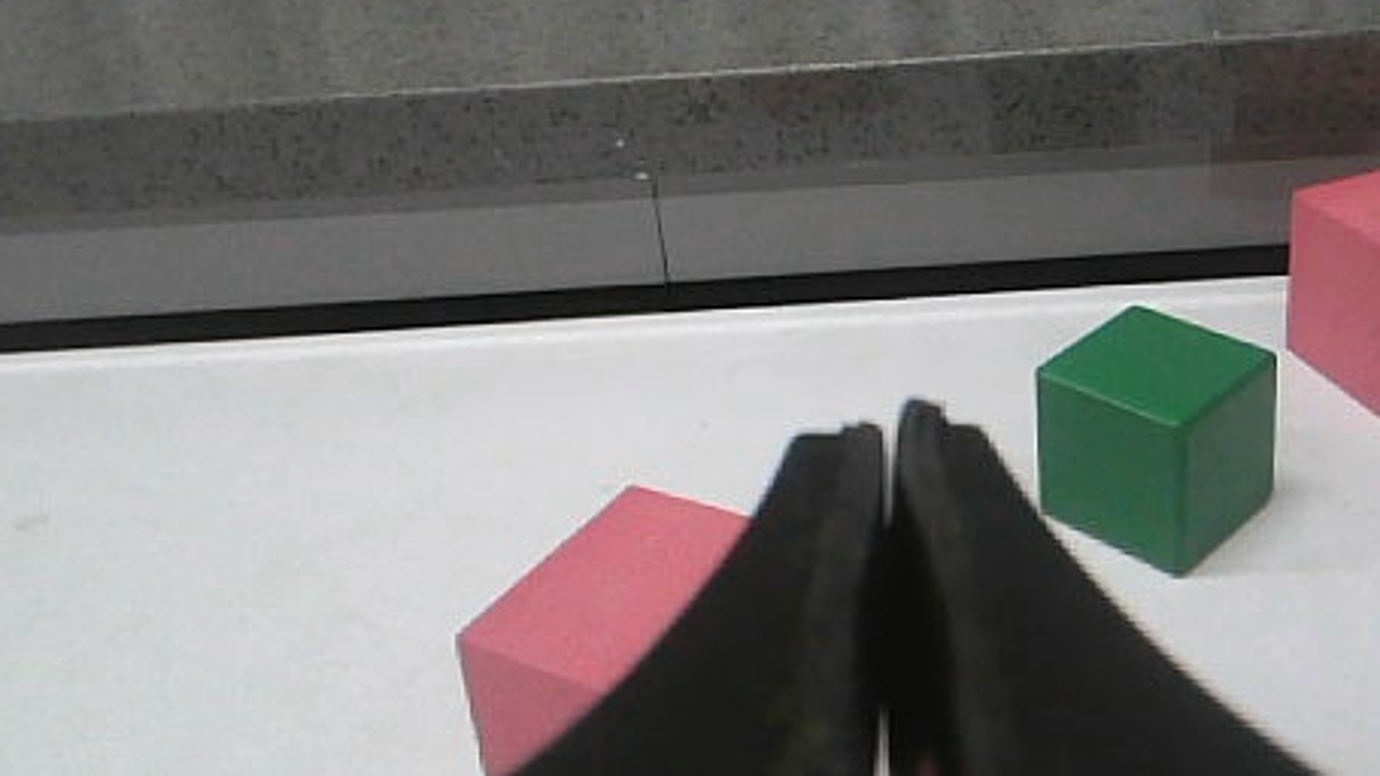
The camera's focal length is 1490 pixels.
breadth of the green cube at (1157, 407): 3 in
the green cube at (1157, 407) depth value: 15 in
